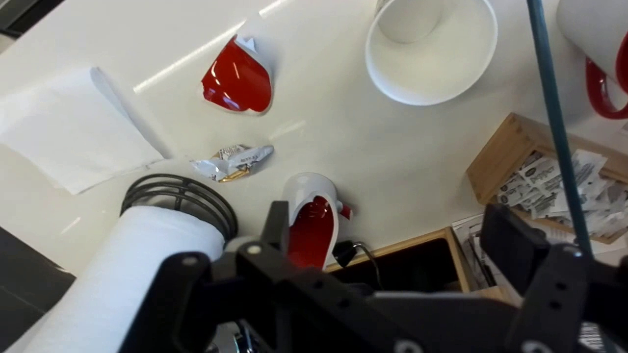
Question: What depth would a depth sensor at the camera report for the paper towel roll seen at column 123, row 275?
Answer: 378 millimetres

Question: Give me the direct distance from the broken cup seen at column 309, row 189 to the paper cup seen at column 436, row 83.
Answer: 187 millimetres

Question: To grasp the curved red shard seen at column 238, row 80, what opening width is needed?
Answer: 66 millimetres

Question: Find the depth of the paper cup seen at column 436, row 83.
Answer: 336 millimetres

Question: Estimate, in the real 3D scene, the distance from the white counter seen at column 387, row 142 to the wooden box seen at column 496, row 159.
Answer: 121 millimetres

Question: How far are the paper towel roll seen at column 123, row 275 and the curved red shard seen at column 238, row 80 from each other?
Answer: 236 millimetres

